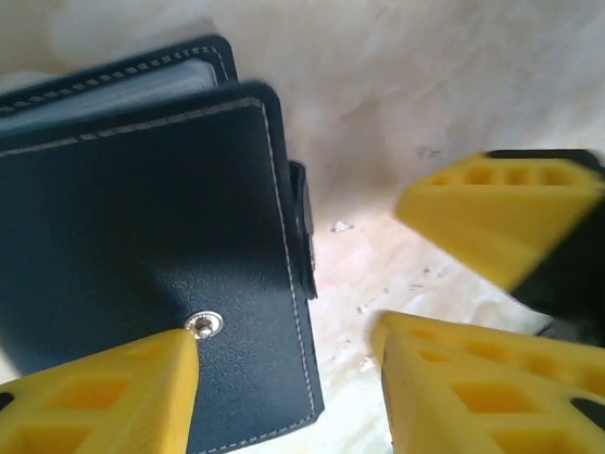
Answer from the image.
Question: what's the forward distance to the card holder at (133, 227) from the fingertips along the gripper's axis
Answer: 0.006 m

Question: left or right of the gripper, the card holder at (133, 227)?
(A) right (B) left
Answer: (B) left

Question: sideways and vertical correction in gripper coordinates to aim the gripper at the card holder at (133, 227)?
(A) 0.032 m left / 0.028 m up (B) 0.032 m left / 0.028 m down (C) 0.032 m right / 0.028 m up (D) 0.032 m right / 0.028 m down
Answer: (A) 0.032 m left / 0.028 m up

